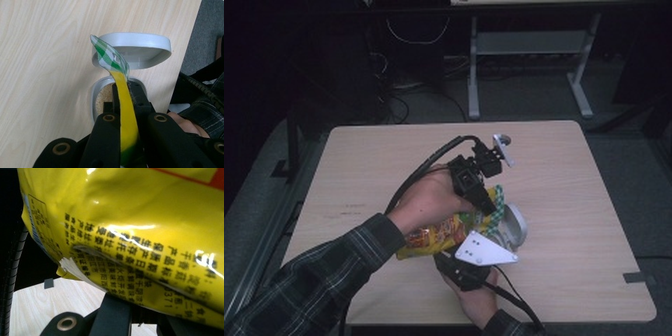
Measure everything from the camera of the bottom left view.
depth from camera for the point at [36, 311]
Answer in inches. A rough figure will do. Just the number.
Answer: 12
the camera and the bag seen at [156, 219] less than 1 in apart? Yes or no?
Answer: no
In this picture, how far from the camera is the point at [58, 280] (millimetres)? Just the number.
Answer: 427
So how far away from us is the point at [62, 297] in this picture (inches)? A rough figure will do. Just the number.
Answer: 14
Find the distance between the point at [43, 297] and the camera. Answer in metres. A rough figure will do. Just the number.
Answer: 0.36
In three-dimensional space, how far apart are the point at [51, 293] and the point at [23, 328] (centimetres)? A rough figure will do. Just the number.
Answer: 10
